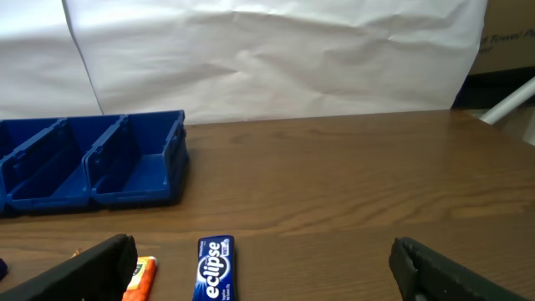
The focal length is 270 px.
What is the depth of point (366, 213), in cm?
35.4
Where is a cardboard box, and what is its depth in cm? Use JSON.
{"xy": [507, 36], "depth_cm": 62.6}
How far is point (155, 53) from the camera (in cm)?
52.5
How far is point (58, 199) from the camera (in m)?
0.344
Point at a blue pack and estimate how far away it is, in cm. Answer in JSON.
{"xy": [214, 284], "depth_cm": 24.6}
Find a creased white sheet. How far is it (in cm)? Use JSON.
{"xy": [45, 84], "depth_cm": 53.4}
